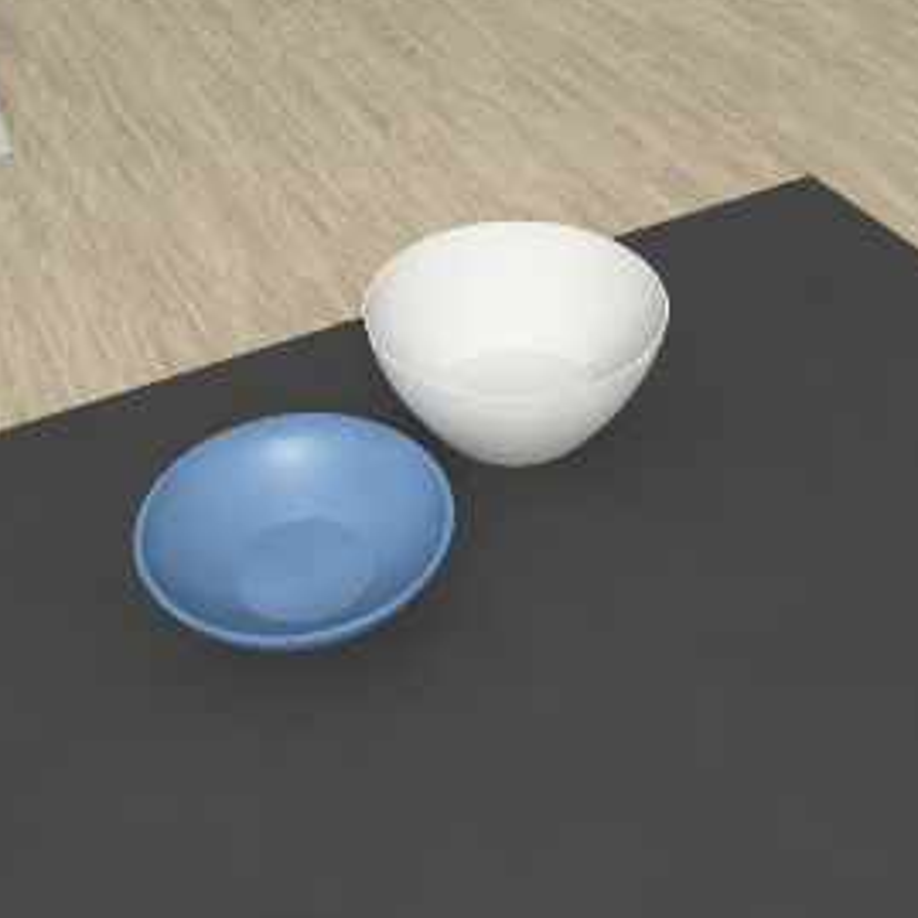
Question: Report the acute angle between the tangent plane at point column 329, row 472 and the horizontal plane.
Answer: 39°

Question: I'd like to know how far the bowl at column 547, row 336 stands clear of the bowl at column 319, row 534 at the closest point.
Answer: 0.015 m

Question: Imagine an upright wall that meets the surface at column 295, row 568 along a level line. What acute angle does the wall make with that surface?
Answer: 90°

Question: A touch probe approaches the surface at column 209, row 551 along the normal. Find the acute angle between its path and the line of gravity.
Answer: 34°

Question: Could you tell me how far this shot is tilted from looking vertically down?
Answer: 47°

